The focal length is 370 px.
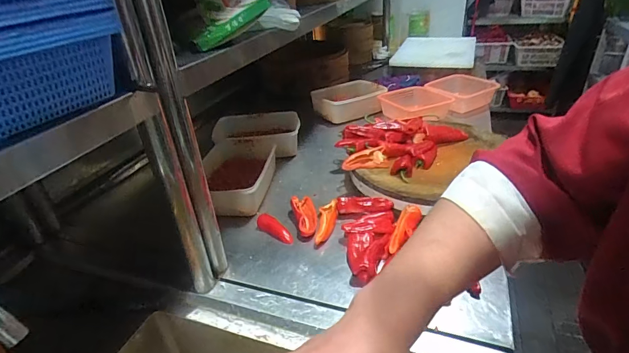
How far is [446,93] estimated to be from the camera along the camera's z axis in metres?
1.428

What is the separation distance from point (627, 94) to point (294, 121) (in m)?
1.065

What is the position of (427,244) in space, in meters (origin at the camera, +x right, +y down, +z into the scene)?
(0.089, 0.053, 0.290)

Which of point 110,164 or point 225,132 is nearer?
point 110,164

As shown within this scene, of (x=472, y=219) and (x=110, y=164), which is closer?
(x=472, y=219)

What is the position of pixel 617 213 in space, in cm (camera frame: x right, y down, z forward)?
(21.0, 2.6, 25.6)

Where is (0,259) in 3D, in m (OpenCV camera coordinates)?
(-0.698, 0.185, 0.822)

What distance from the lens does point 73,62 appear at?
38.4cm

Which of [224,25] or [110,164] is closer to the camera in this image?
[224,25]

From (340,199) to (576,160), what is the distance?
0.582 metres

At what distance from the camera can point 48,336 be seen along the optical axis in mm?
653

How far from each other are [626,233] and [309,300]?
19.24 inches

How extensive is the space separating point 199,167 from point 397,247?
39.3 centimetres

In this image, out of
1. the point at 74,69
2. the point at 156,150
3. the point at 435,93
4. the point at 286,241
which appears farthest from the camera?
the point at 435,93

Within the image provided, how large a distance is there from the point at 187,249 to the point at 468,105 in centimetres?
108.5

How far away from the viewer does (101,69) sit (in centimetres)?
42.1

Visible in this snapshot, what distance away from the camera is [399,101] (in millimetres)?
1365

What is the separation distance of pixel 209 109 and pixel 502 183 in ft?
4.351

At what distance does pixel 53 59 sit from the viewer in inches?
14.34

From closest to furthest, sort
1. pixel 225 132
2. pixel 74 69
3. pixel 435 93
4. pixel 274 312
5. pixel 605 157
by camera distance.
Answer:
pixel 605 157
pixel 74 69
pixel 274 312
pixel 225 132
pixel 435 93

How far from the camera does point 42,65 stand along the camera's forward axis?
358 millimetres

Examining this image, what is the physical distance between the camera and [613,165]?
10.11 inches

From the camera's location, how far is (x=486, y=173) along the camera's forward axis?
318 mm
